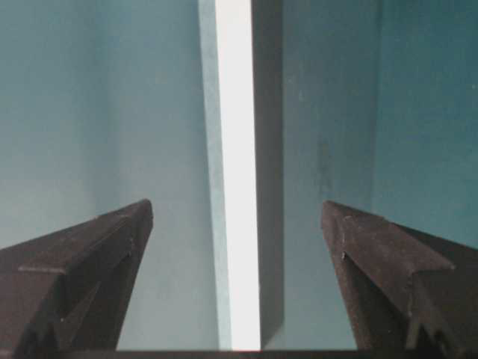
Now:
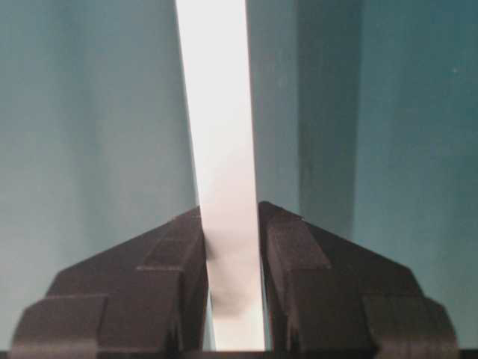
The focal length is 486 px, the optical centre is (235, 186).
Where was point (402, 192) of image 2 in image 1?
[422, 202]
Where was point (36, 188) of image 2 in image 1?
[44, 191]
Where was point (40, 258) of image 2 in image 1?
hidden
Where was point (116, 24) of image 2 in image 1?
[135, 21]
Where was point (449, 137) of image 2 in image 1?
[471, 145]
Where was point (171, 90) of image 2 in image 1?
[188, 91]
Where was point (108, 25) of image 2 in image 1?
[127, 23]
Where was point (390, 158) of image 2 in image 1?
[411, 166]
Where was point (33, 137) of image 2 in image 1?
[44, 137]
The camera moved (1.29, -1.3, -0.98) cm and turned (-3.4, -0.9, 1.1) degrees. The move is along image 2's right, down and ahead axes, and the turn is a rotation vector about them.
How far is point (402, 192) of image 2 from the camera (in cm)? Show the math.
Match in image 1: (422, 202)
Lens distortion: small
Corrected for the turn = (422, 202) rotated by (3.4, 0.9, -1.1) degrees = (431, 169)
Parallax in x = 431 - 402 = 29 px
Pixels from centre = 431 - 235 = 196 px
Depth = (focal length × move right - pixels from centre × move ahead) / parallax = (486 × 1.29 - 196 × (-0.98)) / 29 = (626.94 - (-192.08)) / 29 = 819.02 / 29 = 28.2 cm
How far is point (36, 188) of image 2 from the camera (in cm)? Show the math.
Match in image 1: (44, 191)
Lens distortion: small
Corrected for the turn = (44, 191) rotated by (3.4, 0.9, -1.1) degrees = (52, 166)
Parallax in y = 166 - 188 = -22 px
Pixels from centre = 166 - 186 = -20 px
Depth = (focal length × move down - pixels from centre × move ahead) / parallax = (486 × (-1.3) - (-20) × (-0.98)) / (-22) = (-631.8 - 19.6) / (-22) = -651.4 / (-22) = 29.6 cm
